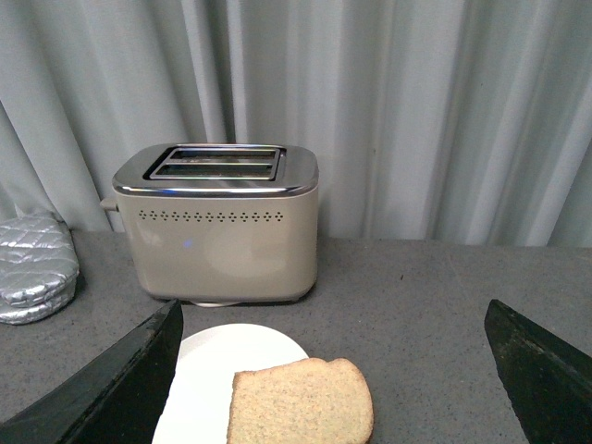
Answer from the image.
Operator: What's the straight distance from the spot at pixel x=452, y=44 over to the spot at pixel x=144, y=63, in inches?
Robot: 16.9 inches
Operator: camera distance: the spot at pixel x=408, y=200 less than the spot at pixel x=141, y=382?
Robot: No
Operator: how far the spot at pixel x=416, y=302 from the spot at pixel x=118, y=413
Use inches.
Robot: 19.6 inches
